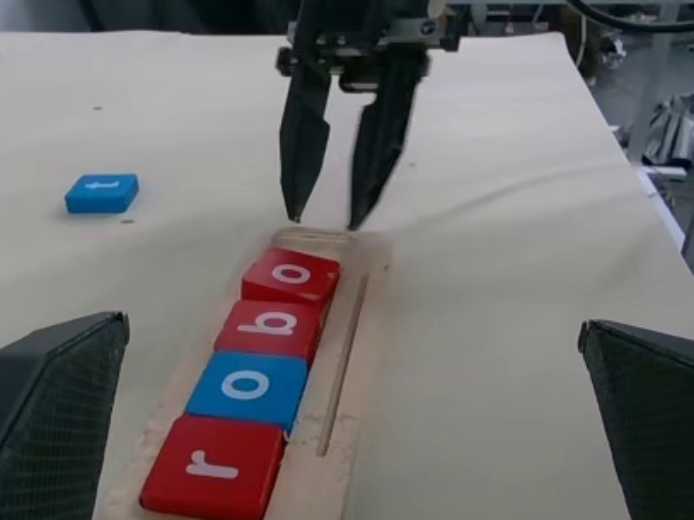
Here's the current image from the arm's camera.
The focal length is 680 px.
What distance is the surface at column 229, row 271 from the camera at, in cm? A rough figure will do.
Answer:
31 centimeters.
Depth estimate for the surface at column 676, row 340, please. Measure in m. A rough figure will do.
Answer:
Depth: 0.09 meters.
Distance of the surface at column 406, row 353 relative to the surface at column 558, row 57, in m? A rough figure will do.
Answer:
0.50 meters
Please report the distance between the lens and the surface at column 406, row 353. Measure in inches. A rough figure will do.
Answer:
Around 10 inches.
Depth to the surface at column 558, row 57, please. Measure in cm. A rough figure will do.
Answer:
67 centimeters, roughly.
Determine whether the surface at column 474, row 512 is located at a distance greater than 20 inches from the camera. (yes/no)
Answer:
no
